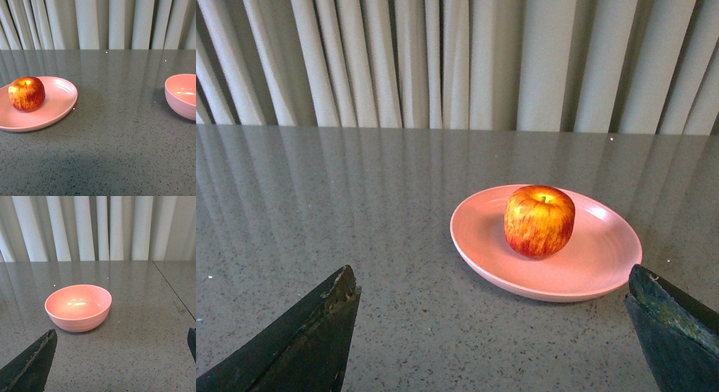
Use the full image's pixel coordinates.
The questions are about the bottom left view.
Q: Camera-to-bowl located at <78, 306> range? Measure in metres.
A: 0.390
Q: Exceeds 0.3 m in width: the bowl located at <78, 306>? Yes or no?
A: no
